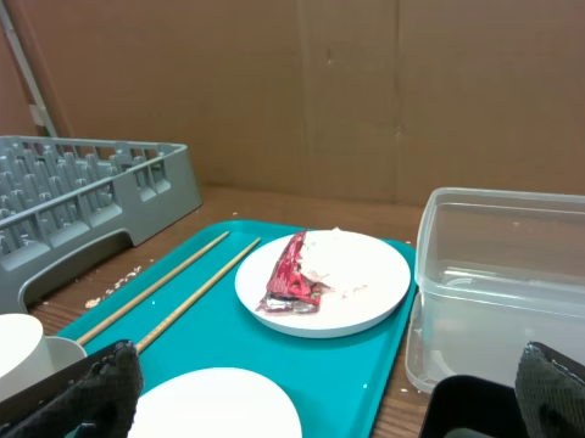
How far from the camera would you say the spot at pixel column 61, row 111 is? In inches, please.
Its depth is about 36.2 inches.
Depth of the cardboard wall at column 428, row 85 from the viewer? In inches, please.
Around 21.0 inches.
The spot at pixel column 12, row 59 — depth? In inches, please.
37.5 inches or so.
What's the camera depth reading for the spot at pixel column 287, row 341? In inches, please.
I'd say 14.4 inches.
